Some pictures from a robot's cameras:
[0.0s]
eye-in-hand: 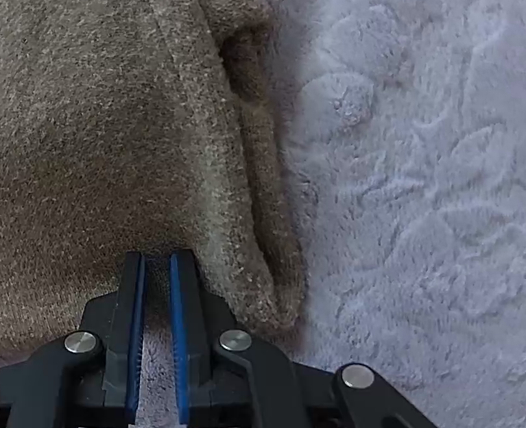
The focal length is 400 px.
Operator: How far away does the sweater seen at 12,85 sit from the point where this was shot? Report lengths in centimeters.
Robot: 9.6 centimeters
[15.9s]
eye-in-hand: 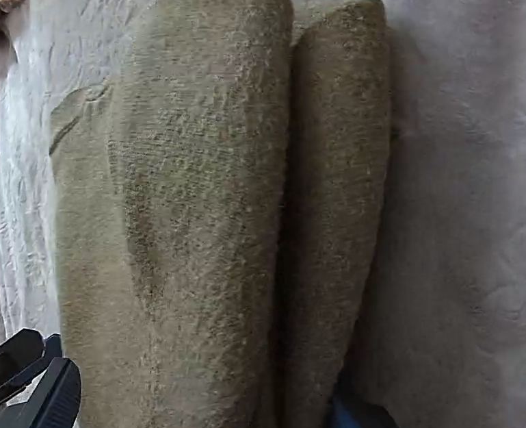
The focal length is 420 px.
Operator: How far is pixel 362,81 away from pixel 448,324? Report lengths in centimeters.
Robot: 6.8 centimeters
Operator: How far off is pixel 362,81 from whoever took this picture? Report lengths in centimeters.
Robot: 9.7 centimeters
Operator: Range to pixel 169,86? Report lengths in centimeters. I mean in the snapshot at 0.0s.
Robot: 9.1 centimeters
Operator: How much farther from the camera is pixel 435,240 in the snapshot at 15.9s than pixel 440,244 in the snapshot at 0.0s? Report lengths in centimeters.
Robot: 2.1 centimeters
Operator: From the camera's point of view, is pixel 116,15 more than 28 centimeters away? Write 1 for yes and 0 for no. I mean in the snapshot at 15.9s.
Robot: 0
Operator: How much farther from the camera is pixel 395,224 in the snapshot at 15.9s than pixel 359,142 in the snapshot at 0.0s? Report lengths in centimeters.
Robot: 2.6 centimeters
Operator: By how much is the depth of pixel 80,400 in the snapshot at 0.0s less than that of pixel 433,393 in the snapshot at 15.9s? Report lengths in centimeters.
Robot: 4.4 centimeters
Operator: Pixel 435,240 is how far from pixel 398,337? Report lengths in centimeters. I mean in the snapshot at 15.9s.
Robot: 3.1 centimeters
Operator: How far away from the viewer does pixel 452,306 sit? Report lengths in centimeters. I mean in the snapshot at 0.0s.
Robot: 8.9 centimeters
